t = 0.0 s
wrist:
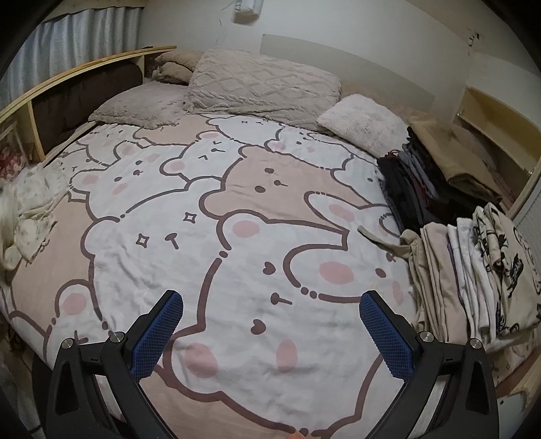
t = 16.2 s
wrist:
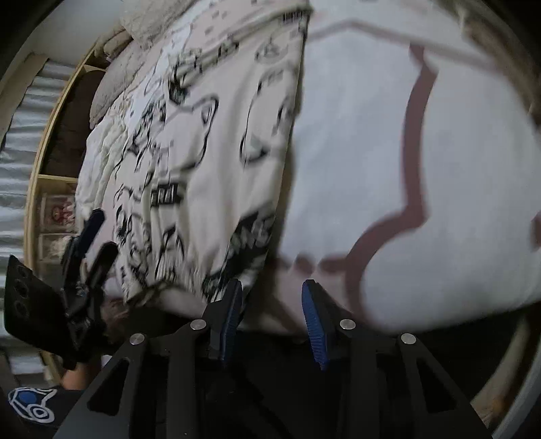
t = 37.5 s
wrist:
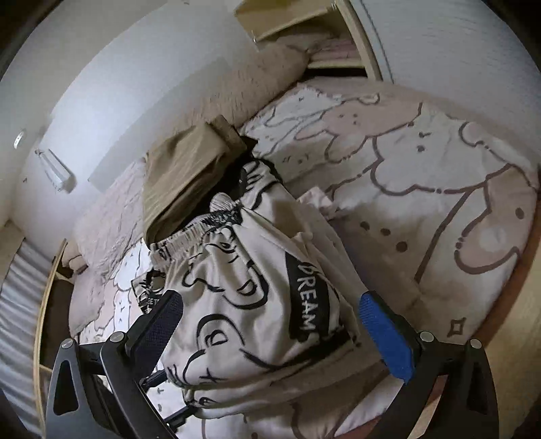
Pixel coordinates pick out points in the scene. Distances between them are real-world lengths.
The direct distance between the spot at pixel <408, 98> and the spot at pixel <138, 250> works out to 46in.
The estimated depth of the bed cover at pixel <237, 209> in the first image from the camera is 16in.
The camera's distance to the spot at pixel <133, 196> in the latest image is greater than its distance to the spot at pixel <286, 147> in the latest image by 9in.
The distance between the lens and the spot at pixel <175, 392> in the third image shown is 12in.
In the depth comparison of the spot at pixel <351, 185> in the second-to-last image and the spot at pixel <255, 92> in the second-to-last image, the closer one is the spot at pixel <351, 185> in the second-to-last image.
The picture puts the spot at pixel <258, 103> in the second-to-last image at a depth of 6in.
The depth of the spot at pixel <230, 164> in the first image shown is 20in.
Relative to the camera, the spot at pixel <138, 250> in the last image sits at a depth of 29in.
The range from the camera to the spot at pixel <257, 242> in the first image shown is 14in.
